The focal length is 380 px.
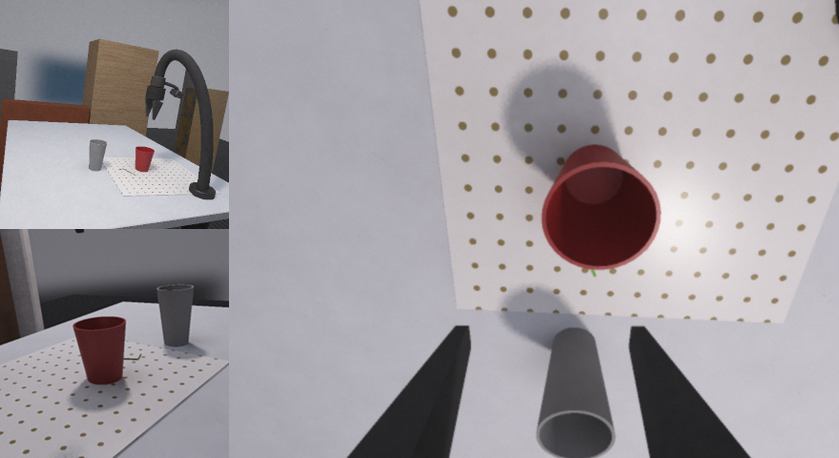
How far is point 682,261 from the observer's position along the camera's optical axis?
361mm

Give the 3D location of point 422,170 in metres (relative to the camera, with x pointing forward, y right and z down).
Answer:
(0.344, -0.100, -0.053)

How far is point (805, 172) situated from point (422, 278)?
372 millimetres

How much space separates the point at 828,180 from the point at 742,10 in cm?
16.2

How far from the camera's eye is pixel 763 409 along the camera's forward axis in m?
0.45

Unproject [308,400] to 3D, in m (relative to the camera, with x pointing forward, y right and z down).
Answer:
(0.506, -0.294, 0.223)

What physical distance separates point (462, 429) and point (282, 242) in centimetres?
32.1

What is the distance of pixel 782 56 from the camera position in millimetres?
274

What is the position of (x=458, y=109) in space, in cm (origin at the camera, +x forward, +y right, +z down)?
(31.4, -6.1, -9.8)

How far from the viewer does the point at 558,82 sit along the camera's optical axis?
0.30m

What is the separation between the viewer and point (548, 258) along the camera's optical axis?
0.37m

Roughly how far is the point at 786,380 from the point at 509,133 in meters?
0.42

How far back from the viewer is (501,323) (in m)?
0.42

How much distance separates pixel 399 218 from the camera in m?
0.37

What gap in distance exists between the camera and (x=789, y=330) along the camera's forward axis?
0.39 metres

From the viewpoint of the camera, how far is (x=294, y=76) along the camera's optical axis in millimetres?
317
